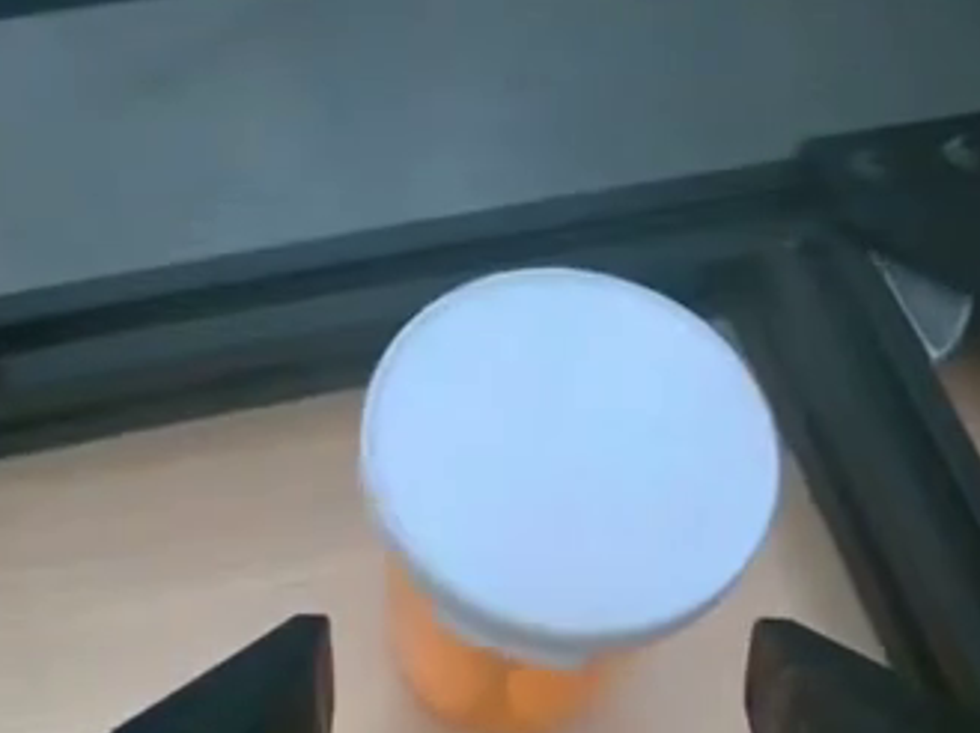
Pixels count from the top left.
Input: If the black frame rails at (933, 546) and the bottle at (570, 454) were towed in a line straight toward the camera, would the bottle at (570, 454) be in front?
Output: yes
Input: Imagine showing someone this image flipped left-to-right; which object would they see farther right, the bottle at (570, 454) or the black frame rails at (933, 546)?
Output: the bottle
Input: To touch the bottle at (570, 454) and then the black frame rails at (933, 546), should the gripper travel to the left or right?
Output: right
